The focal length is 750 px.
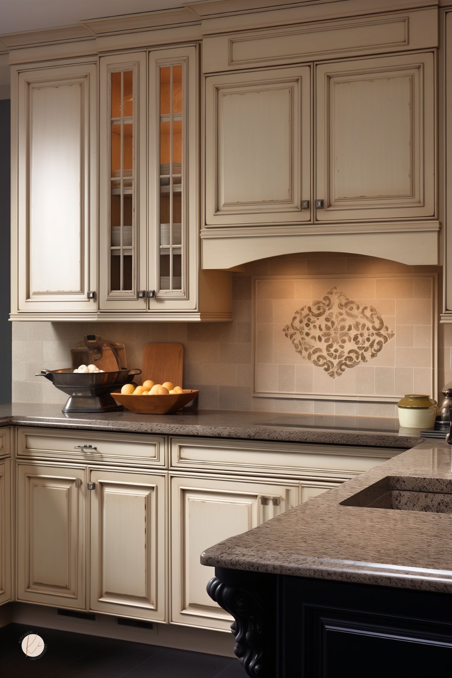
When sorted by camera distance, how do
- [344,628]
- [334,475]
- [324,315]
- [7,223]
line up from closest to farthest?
1. [344,628]
2. [334,475]
3. [324,315]
4. [7,223]

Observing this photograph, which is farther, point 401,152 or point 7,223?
point 7,223

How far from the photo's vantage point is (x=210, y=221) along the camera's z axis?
3.31m

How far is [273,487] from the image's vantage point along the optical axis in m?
2.96

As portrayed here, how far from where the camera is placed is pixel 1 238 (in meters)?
4.57

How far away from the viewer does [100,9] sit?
3.39 metres

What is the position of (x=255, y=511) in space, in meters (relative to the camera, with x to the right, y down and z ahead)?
(0.12, 0.69, 3.00)

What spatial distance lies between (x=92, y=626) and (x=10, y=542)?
0.53m

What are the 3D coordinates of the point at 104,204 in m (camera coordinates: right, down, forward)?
(-0.57, -0.63, 3.55)

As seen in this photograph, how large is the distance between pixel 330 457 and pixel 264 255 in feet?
3.00

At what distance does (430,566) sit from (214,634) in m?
2.22

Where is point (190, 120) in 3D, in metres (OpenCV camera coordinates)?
(-0.16, -0.98, 3.37)

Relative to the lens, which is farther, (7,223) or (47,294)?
(7,223)

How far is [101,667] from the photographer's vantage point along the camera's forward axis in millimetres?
3045

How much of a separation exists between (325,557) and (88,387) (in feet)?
7.78

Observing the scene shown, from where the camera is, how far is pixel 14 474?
3430mm

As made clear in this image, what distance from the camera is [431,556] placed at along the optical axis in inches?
49.8

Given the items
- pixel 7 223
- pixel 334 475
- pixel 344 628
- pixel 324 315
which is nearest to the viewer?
pixel 344 628

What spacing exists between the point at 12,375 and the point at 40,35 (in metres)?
1.75

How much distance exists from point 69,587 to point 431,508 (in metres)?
1.95

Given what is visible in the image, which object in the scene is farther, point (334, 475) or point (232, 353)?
point (232, 353)

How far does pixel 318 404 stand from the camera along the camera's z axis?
11.5ft

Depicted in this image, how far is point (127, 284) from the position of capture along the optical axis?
3525mm
